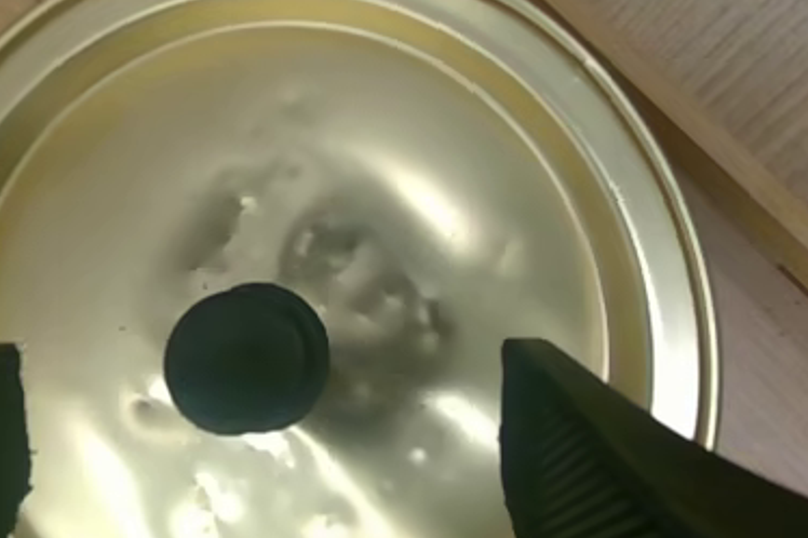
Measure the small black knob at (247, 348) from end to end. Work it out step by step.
Actual size ≈ 2.4 cm
Edges: (247, 284), (247, 431)
Apparent size = 431 - 284 = 147 px
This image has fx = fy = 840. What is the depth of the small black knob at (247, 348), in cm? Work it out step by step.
Depth = focal length · actual size / apparent size = 840 · 2.4 / 147 = 13.7 cm
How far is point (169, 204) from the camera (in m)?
0.173
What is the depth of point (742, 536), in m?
0.061
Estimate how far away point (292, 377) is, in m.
0.143
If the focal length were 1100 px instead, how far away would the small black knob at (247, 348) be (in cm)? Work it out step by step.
Depth = focal length · actual size / apparent size = 1100 · 2.4 / 147 = 18.0 cm
